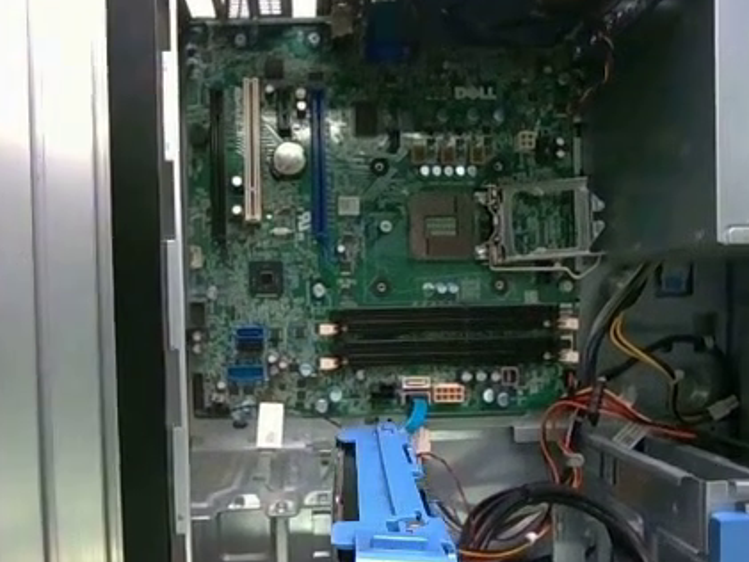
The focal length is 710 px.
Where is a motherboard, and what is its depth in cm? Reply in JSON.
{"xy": [394, 224], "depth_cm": 44.0}
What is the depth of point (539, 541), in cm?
46.4
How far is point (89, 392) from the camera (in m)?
0.452
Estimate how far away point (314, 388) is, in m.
0.440
